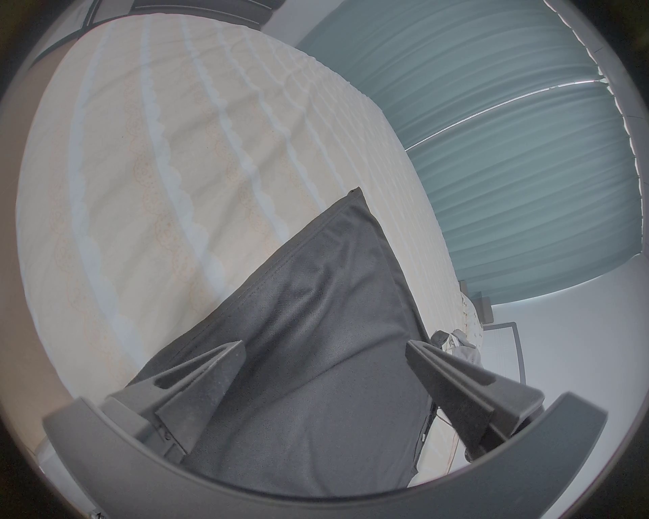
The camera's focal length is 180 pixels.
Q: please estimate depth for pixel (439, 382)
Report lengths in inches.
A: about 2.2 inches
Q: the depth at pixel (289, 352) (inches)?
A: about 5.4 inches
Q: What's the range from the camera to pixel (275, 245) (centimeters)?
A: about 16.0 centimeters
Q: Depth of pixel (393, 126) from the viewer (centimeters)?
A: about 117.9 centimeters
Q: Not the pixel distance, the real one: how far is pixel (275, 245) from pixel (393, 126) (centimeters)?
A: about 160.9 centimeters
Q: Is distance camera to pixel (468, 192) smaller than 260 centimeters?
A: yep
